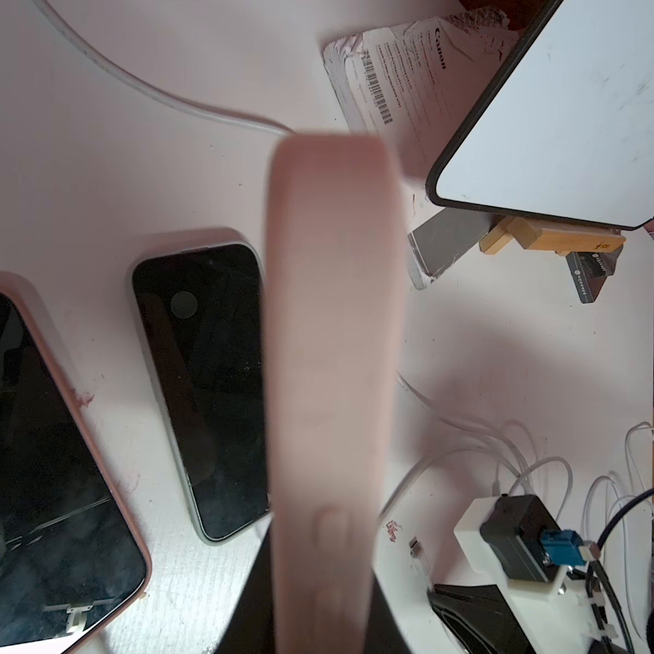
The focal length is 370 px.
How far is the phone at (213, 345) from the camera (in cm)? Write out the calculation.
Real size ≈ 14.5 cm
Opposite edges: (189, 251), (257, 518)
Apparent size = √((257 - 189)² + (518 - 251)²) = 276 px
Distance from the camera = focal length × real size / apparent size = 370 × 14.5 / 276 = 19.4 cm
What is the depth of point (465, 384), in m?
0.334
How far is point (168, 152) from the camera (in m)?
0.204
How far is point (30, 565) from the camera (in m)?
0.152
